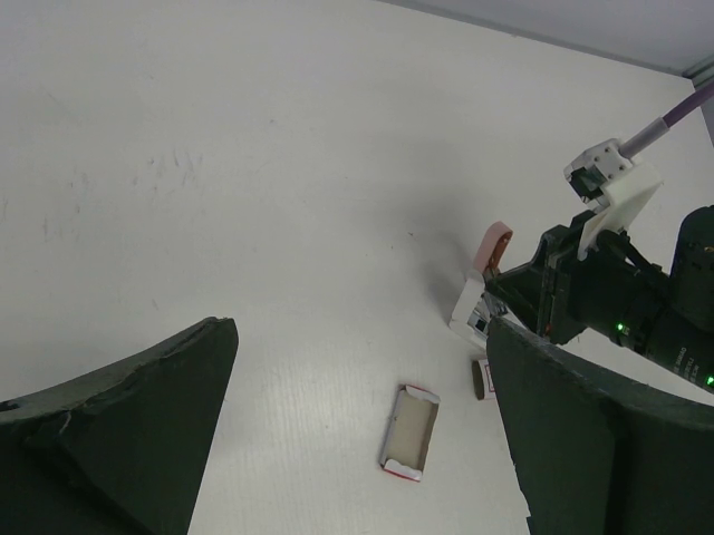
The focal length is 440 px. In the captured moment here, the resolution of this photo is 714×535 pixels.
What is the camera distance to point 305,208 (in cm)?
41.4

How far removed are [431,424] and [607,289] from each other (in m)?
0.193

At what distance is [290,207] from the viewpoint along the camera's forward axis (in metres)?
0.409

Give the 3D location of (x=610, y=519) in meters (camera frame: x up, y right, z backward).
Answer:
(-0.043, 0.044, -0.075)

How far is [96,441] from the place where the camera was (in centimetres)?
7.4

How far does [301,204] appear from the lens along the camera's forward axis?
1.357ft

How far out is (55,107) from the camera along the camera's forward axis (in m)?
0.352

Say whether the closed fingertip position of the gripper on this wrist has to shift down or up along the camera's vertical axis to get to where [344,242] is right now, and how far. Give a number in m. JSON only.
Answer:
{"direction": "up", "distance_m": 0.046}

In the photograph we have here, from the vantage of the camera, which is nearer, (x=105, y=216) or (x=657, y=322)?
(x=657, y=322)

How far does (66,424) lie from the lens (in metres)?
0.067

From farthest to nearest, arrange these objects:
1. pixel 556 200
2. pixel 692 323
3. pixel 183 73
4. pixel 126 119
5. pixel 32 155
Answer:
pixel 556 200 → pixel 183 73 → pixel 126 119 → pixel 32 155 → pixel 692 323

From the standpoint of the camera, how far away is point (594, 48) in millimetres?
672

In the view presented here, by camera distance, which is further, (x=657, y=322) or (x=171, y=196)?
(x=171, y=196)

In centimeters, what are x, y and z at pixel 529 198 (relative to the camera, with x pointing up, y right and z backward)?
(8.9, 20.9, -53.0)

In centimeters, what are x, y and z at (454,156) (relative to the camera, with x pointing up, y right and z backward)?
(13.2, 11.1, -50.0)

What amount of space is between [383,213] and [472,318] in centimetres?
13.7

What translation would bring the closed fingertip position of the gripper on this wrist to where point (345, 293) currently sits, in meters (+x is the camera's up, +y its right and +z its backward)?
(-0.002, -0.012, -0.259)

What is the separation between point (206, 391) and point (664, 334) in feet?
0.946

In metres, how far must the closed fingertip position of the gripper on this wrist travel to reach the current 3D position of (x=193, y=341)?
0.055

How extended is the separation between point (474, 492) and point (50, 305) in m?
0.394

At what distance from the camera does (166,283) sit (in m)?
0.352

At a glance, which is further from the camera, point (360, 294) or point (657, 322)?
point (360, 294)

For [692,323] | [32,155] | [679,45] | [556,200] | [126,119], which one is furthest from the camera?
[679,45]

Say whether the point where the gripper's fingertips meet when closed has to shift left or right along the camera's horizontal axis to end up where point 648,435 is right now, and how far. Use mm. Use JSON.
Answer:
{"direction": "right", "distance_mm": 43}

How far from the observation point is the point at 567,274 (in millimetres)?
320

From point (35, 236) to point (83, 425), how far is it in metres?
0.326

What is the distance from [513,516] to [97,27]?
23.37 inches
